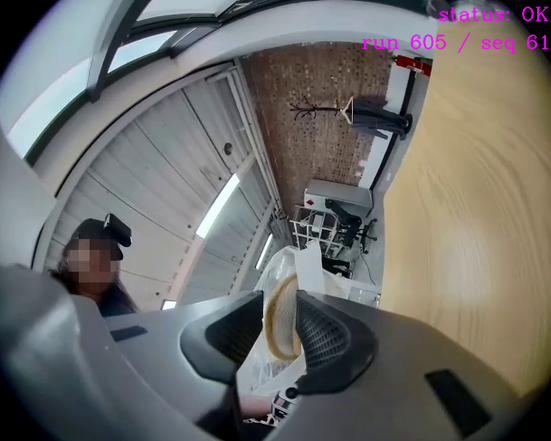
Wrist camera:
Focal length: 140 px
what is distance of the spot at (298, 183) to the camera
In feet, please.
about 11.8ft
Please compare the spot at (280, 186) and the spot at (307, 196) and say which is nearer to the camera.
the spot at (307, 196)
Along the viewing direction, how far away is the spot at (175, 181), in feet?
about 5.3ft
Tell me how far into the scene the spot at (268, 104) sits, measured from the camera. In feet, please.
about 6.8ft
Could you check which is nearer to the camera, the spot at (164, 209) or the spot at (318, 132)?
the spot at (164, 209)
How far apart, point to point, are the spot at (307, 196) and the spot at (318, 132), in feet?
about 4.5ft
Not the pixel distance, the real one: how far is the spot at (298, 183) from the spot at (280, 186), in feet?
about 2.0ft
